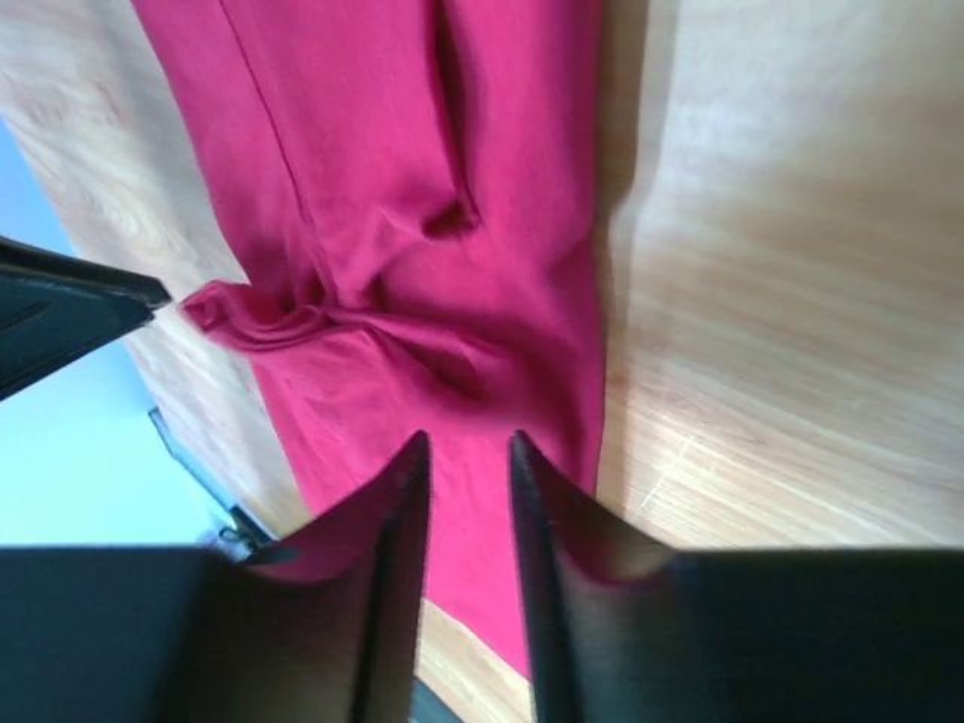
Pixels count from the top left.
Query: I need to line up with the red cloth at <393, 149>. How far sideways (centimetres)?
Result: left: 2.1
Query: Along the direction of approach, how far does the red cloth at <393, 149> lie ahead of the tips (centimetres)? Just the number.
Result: 6.3
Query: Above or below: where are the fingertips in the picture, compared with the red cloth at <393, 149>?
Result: below
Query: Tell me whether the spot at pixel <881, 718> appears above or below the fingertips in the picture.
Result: below
